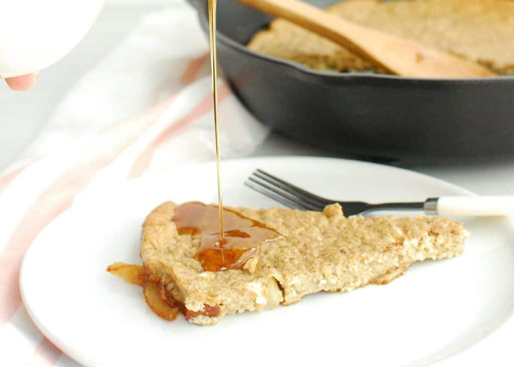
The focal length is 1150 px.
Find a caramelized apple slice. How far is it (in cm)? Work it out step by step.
Pixel: (129, 273)
Edges: (108, 266), (147, 279)
Span in the image = √((147 - 108)² + (279 - 266)²) = 41 px
Real span ≈ 1.5 cm
Depth = focal length × real span / span in the image = 1150 × 1.5 / 41 = 42.1 cm
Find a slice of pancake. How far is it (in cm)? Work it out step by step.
Pixel: (292, 258)
Edges: (148, 273), (467, 235)
Span in the image = √((467 - 148)² + (273 - 235)²) = 321 px
Real span ≈ 11.8 cm
Depth = focal length × real span / span in the image = 1150 × 11.8 / 321 = 42.3 cm
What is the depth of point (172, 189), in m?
0.491
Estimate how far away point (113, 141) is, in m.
0.534
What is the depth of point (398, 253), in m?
0.426
